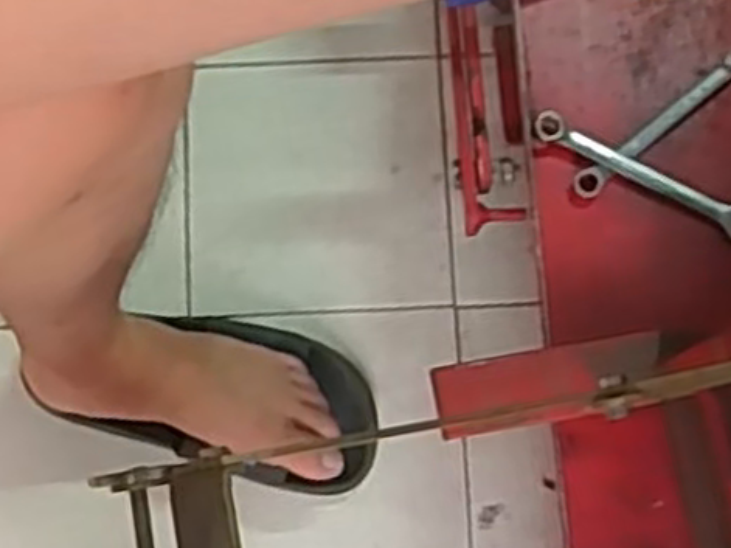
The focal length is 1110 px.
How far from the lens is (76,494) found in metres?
0.81

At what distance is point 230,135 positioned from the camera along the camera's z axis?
861mm

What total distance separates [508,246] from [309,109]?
0.19 m

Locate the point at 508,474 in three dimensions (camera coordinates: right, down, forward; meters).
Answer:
(0.103, 0.145, 0.803)

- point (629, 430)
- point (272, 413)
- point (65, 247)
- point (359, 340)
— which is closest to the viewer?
point (65, 247)

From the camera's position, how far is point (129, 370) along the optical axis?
720mm

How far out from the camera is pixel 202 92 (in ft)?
2.85

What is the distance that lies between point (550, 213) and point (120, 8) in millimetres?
427

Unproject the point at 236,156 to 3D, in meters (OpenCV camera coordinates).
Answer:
(-0.099, -0.091, 0.859)

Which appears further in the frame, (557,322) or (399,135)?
(399,135)

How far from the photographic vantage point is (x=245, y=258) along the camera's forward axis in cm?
84.5

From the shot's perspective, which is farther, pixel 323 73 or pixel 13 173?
pixel 323 73

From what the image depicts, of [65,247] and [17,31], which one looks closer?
[17,31]

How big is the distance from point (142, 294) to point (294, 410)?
155 mm

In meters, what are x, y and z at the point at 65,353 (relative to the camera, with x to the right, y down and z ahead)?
(-0.184, 0.049, 0.685)

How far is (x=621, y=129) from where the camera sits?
676 millimetres

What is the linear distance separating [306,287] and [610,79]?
28.3 cm

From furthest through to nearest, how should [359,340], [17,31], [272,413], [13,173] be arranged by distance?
1. [359,340]
2. [272,413]
3. [13,173]
4. [17,31]

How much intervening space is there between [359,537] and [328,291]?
0.18 meters

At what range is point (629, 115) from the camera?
0.68 metres

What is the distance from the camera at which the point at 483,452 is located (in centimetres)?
80.5

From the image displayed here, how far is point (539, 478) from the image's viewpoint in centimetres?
79.9

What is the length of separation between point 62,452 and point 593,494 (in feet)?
1.29
